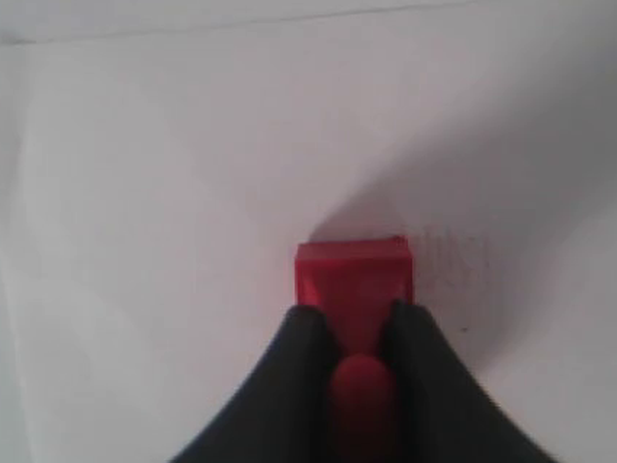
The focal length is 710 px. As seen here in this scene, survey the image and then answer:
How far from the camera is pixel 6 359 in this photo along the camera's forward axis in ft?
0.498

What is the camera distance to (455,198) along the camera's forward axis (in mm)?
139

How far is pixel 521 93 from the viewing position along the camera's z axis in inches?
5.30

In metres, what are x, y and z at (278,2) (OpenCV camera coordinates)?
(-0.006, -0.044, 0.134)

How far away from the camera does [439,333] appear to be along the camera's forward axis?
105 mm

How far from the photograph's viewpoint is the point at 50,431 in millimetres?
154

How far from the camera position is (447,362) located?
96mm

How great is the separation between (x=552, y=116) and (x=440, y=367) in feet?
0.212

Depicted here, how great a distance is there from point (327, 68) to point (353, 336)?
52 mm

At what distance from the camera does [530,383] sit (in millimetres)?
147

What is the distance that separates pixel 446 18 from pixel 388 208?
39 mm

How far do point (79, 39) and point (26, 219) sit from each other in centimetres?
3.7

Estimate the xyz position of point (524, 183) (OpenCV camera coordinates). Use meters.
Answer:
(0.042, -0.009, 0.138)

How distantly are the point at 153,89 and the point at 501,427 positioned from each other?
9.2cm

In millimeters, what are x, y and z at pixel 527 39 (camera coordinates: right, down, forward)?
(42, -37, 132)

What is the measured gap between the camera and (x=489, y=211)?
14.0 centimetres

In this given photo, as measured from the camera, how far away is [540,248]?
5.54 inches

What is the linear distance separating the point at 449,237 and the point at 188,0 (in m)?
0.069
